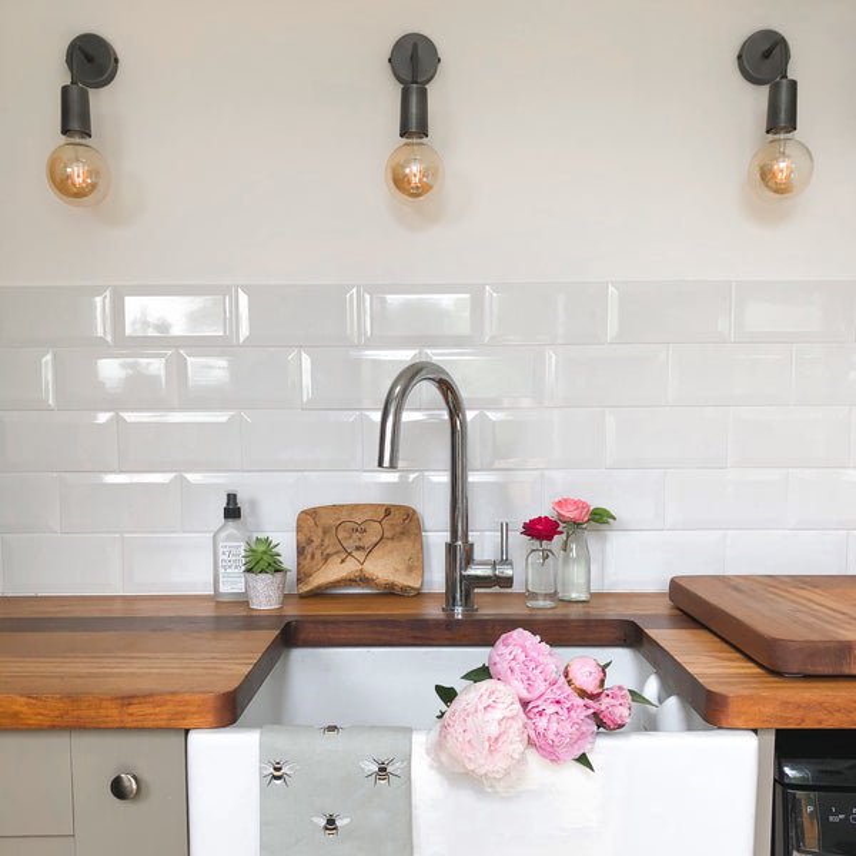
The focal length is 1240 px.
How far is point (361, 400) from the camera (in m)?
1.974
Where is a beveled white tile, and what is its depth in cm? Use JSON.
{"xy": [786, 552], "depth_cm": 198.1}
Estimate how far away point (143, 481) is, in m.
1.983
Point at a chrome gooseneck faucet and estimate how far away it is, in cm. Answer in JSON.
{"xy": [458, 525], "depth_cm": 186.8}
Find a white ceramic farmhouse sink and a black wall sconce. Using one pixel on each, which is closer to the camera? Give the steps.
White ceramic farmhouse sink: pixel (452, 811), depth ≈ 147.2 cm
Black wall sconce: pixel (76, 124), depth ≈ 186.5 cm
Compare the depths: 147.2 < 186.5
Closer: white ceramic farmhouse sink
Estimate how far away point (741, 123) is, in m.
1.953
